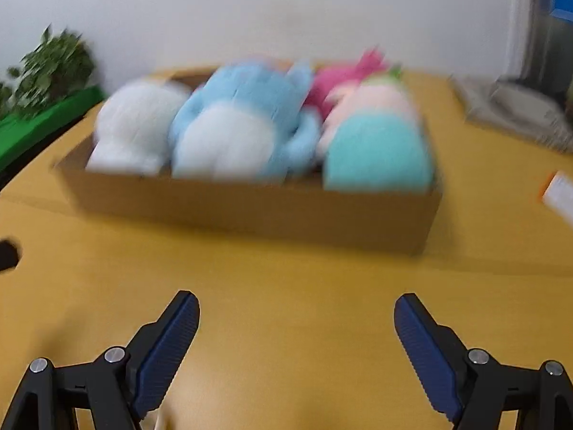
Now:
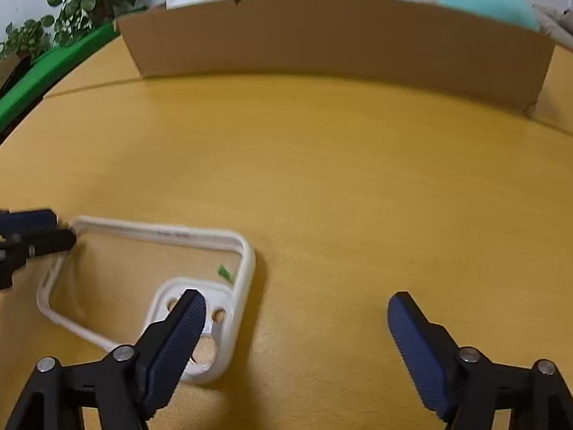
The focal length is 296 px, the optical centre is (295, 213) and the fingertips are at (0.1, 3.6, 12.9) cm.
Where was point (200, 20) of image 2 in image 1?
[115, 182]
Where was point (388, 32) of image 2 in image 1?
[268, 211]
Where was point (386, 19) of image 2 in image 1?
[264, 200]
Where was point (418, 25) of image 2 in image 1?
[294, 204]
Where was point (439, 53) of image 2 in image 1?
[317, 225]
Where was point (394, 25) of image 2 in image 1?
[273, 205]
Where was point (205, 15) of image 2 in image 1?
[118, 179]
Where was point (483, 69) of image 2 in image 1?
[363, 231]
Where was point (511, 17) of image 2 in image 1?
[388, 179]
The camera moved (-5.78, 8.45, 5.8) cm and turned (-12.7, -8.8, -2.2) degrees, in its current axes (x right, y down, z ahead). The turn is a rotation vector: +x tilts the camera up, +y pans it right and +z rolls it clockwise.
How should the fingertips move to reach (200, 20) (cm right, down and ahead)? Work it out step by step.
Match in image 1: (115, 182)
Lens distortion: too large to triangulate
Estimated depth ≈ 23.1 cm
Right of the camera ≈ -9.3 cm
Down from the camera ≈ -18.7 cm
Offset = (right, down, depth) − fingertips = (-9.3, -18.7, 23.1) − (0.1, 3.6, 12.9) = (-9.4, -22.3, 10.2) cm
Between the fingers? no
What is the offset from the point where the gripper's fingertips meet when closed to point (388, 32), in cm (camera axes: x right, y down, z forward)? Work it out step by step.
Match in image 1: (268, 211)
Lens distortion: too large to triangulate
Estimated depth ≈ 19.2 cm
Right of the camera ≈ 7.3 cm
Down from the camera ≈ -14.2 cm
Offset = (right, down, depth) − fingertips = (7.3, -14.2, 19.2) − (0.1, 3.6, 12.9) = (7.2, -17.8, 6.3) cm
Between the fingers? no
